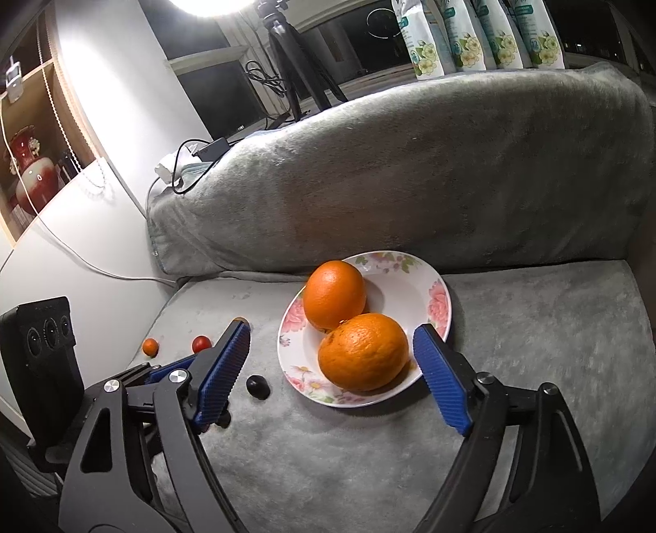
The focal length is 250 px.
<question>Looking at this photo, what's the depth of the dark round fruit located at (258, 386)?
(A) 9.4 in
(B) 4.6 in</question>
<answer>A</answer>
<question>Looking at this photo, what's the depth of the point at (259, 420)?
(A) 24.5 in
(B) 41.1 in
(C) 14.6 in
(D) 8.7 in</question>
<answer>D</answer>
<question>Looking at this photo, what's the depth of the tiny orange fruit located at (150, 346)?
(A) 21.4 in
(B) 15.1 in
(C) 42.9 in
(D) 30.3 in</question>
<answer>B</answer>
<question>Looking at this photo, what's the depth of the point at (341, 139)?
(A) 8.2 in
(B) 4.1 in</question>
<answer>A</answer>
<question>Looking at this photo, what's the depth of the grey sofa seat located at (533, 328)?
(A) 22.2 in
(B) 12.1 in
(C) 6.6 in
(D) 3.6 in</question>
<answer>C</answer>
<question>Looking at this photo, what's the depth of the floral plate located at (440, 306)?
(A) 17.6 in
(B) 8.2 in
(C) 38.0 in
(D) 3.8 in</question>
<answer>B</answer>
